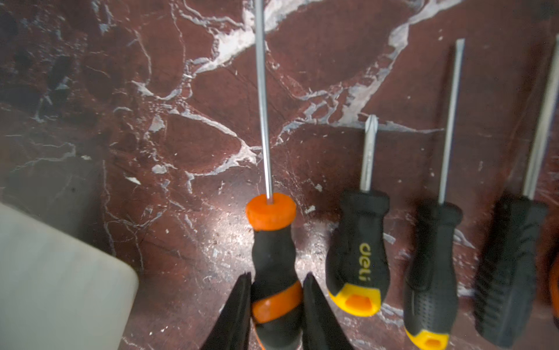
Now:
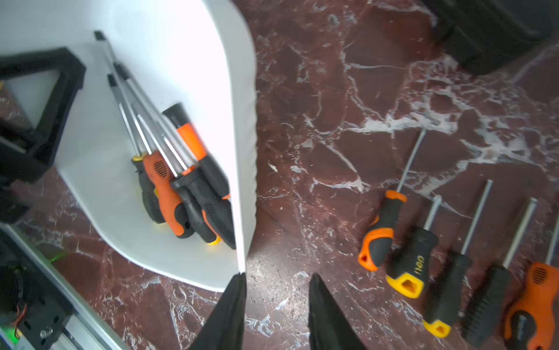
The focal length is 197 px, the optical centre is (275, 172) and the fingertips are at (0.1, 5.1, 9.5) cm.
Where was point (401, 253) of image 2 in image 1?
[338, 241]
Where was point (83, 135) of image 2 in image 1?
out of view
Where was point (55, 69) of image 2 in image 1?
out of view
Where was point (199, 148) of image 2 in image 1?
out of view
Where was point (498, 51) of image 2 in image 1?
out of view
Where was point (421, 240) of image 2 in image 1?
[360, 214]
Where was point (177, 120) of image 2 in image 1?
out of view
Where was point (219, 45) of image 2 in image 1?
out of view
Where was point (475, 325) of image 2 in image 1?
[492, 314]
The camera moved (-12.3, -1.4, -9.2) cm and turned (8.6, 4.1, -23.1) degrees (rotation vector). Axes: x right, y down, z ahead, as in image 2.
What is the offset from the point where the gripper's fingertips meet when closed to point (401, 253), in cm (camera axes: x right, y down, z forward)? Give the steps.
In image 1: (338, 241)
Lens distortion: small
Corrected for the turn = (338, 241) rotated by (-8.6, -4.1, 23.1) degrees = (287, 292)
Parallax in x = 287 − 401 = -114 px
Pixels from centre = 287 − 275 = 12 px
Depth = (focal length × move right − pixels from centre × move ahead) ÷ parallax = (197 × (-12.3) − 12 × (-9.2)) ÷ (-114) = (-2423.1 − (-110.4)) ÷ (-114) = -2312.7 ÷ (-114) = 20.3 cm
Right of the camera ≈ 13.1 cm
Down from the camera ≈ 7.8 cm
Offset = (right, down, depth) − fingertips = (13.1, 7.8, 20.3) − (0.1, 5.1, 9.5) = (13.0, 2.7, 10.8) cm
If I closed now, would that point be between the fingertips? no
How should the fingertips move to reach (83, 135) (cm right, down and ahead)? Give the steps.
In image 1: out of view, so can't triangulate
Depth by eye ≈ 17.3 cm
Right of the camera ≈ -16.9 cm
Down from the camera ≈ -3.1 cm
Offset = (right, down, depth) − fingertips = (-16.9, -3.1, 17.3) − (0.1, 5.1, 9.5) = (-17.0, -8.2, 7.8) cm
If I closed now, would that point be between the fingertips? no
